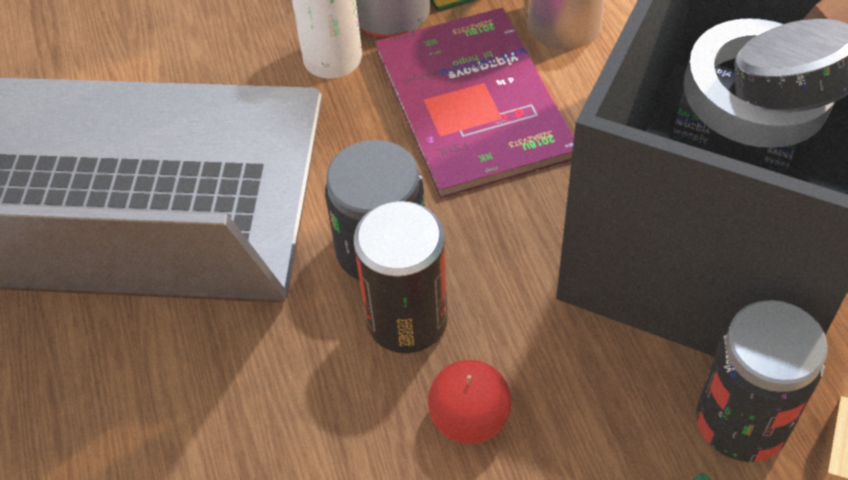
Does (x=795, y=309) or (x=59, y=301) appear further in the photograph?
(x=59, y=301)

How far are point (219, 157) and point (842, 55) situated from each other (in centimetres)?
52.9

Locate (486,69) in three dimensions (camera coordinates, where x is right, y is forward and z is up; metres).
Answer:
(0.059, 1.041, 0.160)

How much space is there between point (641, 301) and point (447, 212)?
0.20 metres

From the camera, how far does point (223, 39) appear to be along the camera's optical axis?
109.7 cm

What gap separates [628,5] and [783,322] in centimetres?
46.2

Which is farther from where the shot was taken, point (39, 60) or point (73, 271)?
point (39, 60)

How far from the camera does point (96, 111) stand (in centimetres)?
103.2

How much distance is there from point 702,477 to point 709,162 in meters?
0.23

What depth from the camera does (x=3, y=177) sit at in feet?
3.25

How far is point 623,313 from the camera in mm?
881

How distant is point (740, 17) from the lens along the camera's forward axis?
976mm

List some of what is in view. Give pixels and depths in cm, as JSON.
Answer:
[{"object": "laptop", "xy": [158, 169], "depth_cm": 98.9}, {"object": "book", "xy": [474, 102], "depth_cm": 101.8}]

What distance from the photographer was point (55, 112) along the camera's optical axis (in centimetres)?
103.4

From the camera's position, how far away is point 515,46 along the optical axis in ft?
3.47

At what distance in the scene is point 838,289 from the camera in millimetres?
744

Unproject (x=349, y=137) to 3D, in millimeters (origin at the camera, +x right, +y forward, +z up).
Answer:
(-69, 1018, 94)

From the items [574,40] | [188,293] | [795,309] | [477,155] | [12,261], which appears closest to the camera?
[795,309]
